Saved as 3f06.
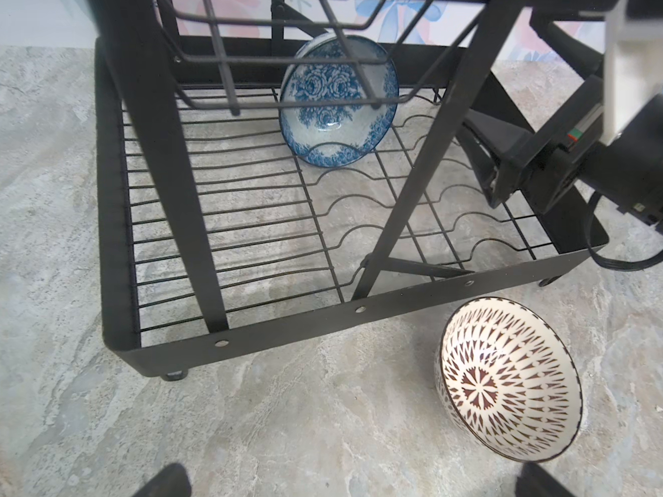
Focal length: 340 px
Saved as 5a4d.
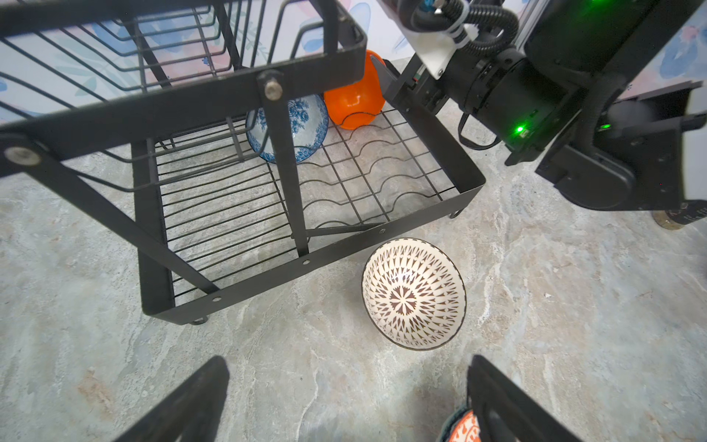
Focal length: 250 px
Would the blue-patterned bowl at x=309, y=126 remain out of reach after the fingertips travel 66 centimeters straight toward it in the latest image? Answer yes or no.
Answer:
no
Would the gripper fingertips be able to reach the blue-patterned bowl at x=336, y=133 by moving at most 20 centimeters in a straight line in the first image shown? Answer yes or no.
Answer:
no
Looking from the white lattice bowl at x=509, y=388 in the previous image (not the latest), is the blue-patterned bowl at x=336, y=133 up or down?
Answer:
up
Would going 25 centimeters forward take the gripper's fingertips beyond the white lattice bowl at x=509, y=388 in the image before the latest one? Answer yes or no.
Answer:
yes
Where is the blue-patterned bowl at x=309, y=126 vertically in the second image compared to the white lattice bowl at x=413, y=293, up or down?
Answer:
up
